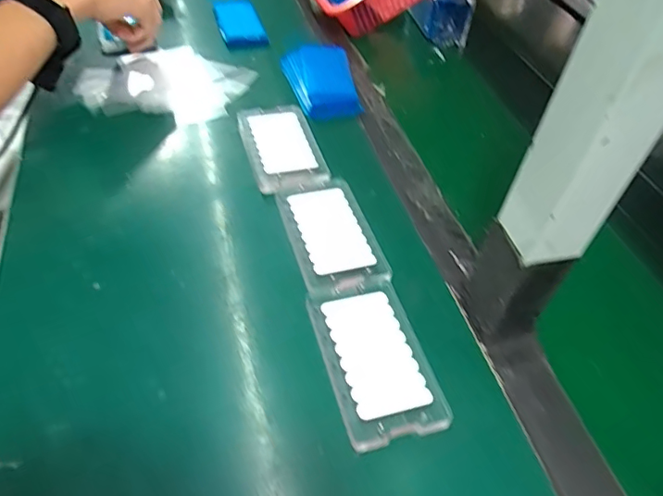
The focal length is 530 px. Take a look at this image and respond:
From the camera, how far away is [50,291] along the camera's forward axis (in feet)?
1.36

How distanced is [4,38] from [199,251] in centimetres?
23.8

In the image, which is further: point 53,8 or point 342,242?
point 342,242

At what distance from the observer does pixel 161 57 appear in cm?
67.7

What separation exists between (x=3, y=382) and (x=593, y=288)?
0.46 m

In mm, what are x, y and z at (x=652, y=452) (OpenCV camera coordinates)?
(251, 160, 413)

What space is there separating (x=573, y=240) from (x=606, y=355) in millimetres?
178

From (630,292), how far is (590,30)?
0.874 feet

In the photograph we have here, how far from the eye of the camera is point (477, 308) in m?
0.39

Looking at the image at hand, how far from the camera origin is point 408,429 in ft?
1.12

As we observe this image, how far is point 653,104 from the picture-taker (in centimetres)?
25.1

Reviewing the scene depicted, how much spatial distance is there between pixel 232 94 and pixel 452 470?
0.46m

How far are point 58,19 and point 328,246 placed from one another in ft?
1.10

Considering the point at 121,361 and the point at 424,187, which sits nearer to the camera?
the point at 121,361

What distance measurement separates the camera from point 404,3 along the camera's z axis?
732 millimetres

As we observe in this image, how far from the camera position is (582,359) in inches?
17.73

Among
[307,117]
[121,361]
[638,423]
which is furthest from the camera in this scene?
[307,117]

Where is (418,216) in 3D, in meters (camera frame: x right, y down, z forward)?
(0.080, -0.029, 0.486)

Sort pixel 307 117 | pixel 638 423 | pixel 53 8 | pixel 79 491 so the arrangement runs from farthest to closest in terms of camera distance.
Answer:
1. pixel 307 117
2. pixel 53 8
3. pixel 638 423
4. pixel 79 491

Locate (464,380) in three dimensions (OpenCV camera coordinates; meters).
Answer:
(0.110, 0.110, 0.437)

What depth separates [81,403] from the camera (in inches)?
13.66

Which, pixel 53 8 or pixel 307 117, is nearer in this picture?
pixel 53 8

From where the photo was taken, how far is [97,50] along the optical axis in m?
0.65
